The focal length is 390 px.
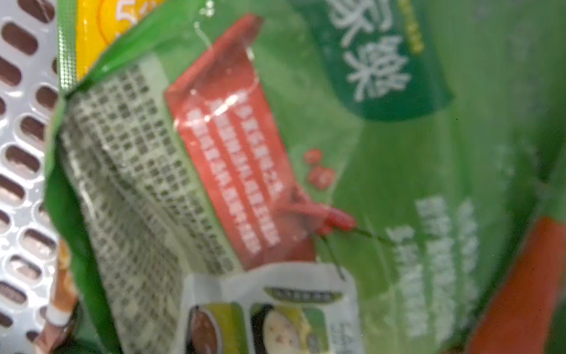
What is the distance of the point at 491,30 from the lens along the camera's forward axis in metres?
0.08

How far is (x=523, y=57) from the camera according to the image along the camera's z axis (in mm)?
83

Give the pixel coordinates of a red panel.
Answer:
[237,158]

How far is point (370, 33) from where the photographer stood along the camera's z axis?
7.0 centimetres

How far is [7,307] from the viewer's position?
0.11 meters

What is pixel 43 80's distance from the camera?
9.3 cm

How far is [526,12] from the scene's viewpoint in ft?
0.27

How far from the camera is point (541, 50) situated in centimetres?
8.4

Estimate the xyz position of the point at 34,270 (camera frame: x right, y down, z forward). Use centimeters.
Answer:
(-7.7, 2.8, 10.7)

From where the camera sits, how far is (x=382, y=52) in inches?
2.80

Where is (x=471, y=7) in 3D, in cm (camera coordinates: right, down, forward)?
(3.0, -2.7, 7.5)
